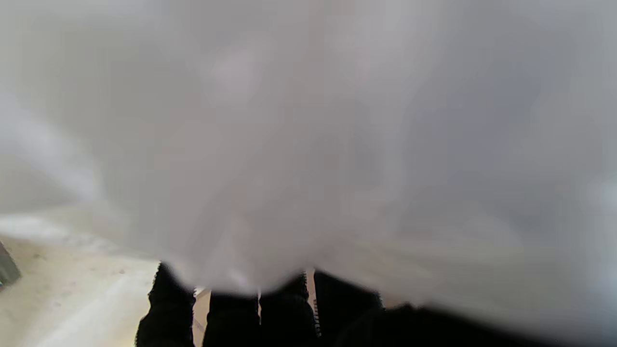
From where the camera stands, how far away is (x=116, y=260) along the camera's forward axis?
0.413 metres

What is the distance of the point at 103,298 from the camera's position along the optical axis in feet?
1.306

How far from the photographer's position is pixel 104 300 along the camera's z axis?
39.8 centimetres

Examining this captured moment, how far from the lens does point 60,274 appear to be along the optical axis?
0.380m

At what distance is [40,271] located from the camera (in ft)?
1.223

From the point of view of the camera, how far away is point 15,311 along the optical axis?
36.0cm

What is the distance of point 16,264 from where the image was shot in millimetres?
367

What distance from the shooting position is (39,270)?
1.221ft
